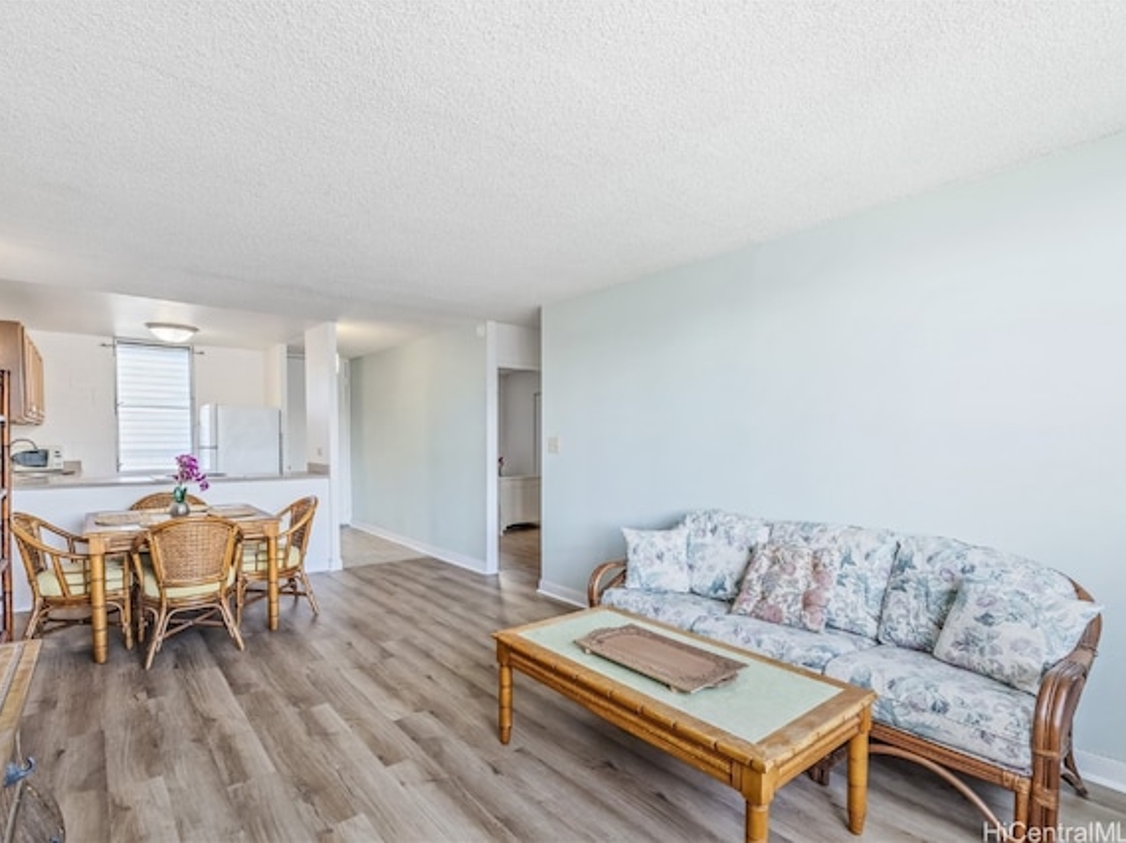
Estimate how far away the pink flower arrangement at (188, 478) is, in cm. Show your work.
Edge pixels: (184, 453), (184, 502)
Actual span ≈ 33.9 cm
Apparent span = 502 − 453 = 49 px
Focal length ≈ 580 px
Distance = focal length × actual span / apparent span = 580 × 33.9 / 49 = 401.3 cm
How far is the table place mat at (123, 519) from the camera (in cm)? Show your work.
Edge pixels: (88, 520), (150, 520)
Actual span ≈ 39.8 cm
Apparent span = 150 − 88 = 62 px
Distance = focal length × actual span / apparent span = 580 × 39.8 / 62 = 372.3 cm
